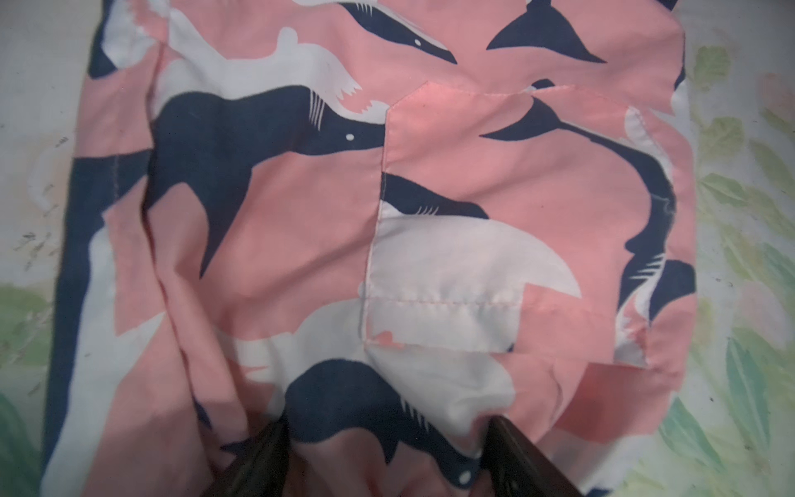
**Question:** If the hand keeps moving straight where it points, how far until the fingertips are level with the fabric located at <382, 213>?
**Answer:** Around 1.5 in to go.

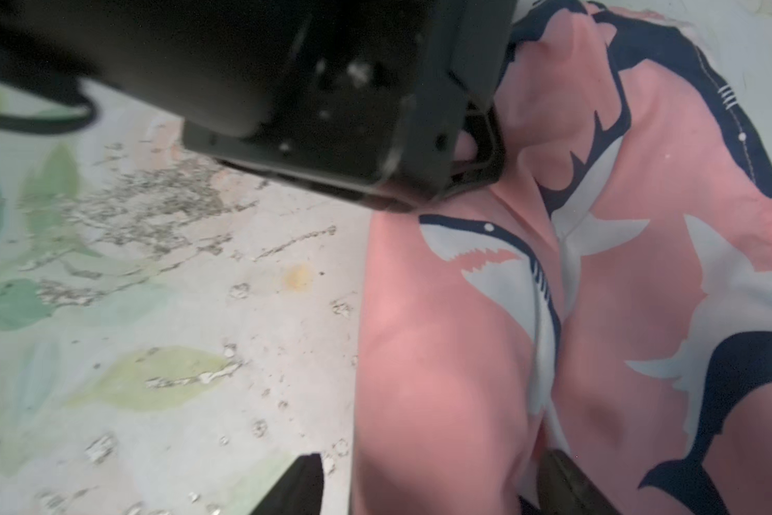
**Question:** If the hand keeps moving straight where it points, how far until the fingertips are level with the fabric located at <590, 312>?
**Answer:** Around 2.8 in to go.

